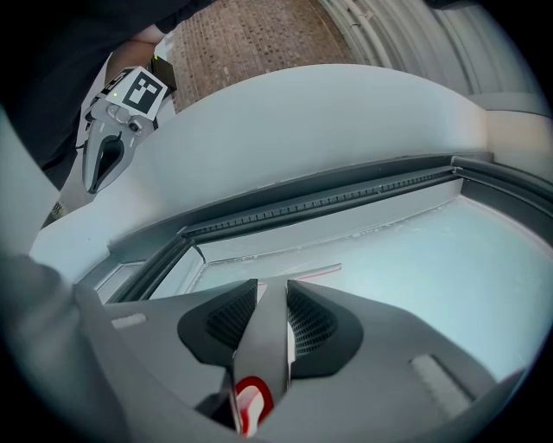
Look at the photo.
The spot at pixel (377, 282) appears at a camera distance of 136 millimetres.
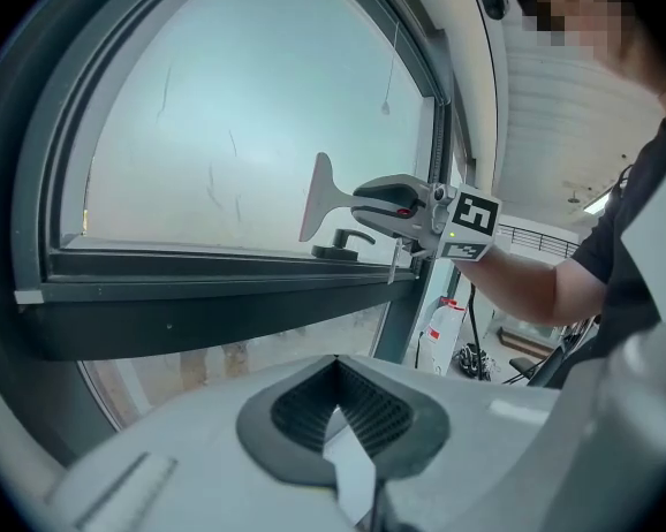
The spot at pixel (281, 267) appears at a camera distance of 223 millimetres.
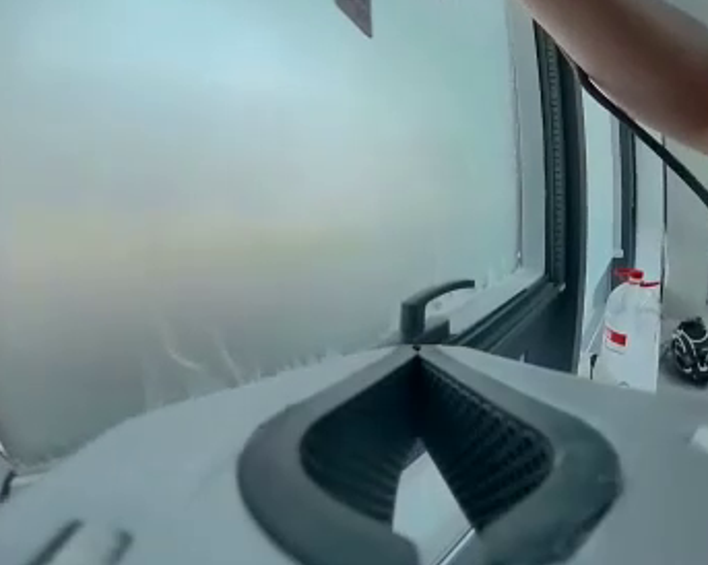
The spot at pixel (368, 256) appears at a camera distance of 329 millimetres.
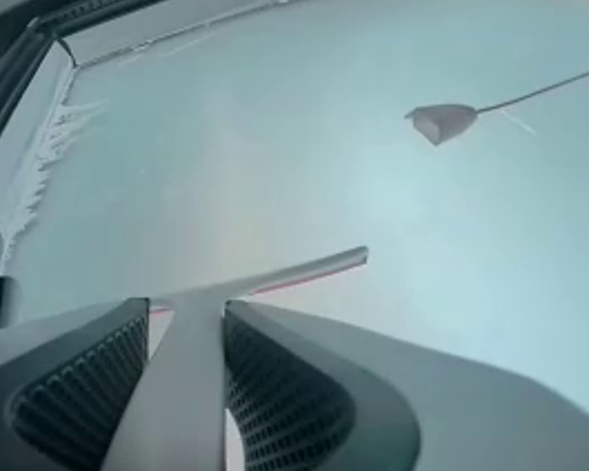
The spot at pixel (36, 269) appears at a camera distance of 208 millimetres.
